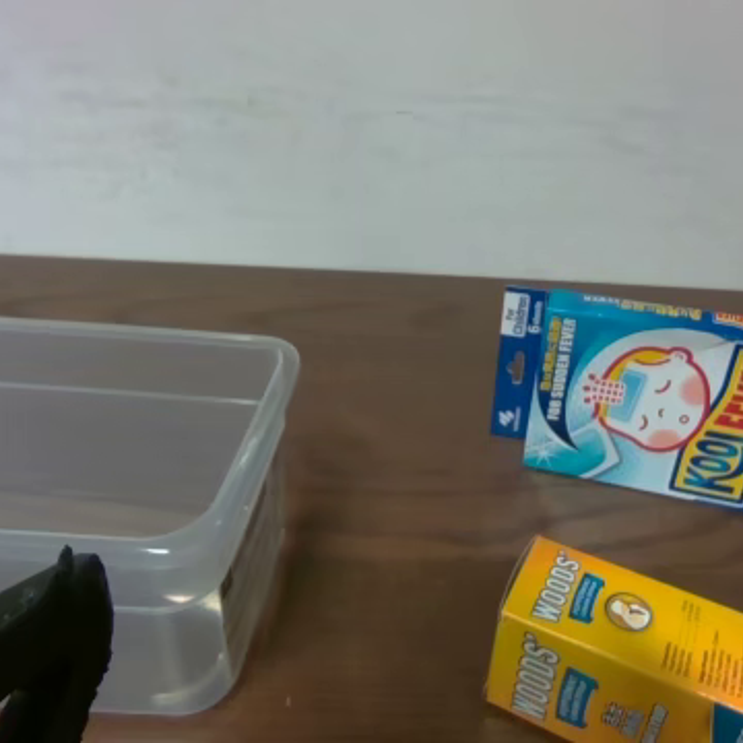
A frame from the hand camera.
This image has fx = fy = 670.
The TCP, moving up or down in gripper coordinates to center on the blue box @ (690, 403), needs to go 8.7 centimeters down.
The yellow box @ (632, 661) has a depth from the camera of 21.4 centimeters.
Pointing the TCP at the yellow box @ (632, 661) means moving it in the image down.
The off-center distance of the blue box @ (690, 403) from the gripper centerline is 12.7 centimeters right.
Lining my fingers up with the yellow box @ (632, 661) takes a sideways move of 6.2 centimeters right.
